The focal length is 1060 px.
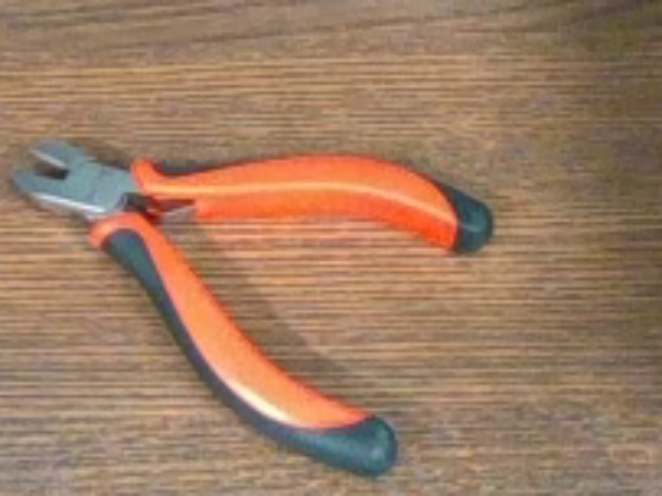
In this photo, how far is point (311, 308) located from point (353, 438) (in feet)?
0.12

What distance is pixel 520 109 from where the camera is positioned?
269 mm

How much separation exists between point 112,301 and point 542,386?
0.316ft

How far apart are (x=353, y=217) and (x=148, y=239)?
0.05 meters

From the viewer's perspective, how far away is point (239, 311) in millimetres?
240

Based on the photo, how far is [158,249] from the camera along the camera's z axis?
9.18 inches

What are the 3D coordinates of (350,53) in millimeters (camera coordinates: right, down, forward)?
(5, -51, 276)

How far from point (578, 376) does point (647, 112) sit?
0.07 m

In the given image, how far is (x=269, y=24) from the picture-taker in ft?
0.92

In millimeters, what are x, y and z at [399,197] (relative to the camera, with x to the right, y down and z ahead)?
(15, -12, 240)

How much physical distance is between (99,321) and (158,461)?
35mm

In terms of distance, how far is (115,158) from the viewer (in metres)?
0.26

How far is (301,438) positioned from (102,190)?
74mm

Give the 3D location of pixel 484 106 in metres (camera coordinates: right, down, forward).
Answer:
(0.038, -0.036, 0.269)

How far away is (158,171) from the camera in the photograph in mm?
249

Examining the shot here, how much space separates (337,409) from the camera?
0.22m

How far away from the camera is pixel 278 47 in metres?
0.28

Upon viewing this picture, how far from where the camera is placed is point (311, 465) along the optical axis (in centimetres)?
22.5
